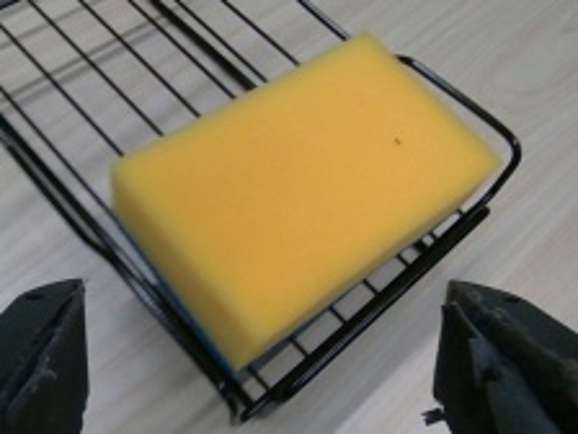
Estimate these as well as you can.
Q: Could you tell me the width of the sponge? (in mm)
A: 69mm, roughly.
Q: Depth estimate for the sponge, please. (in mm)
A: Looks like 168mm.
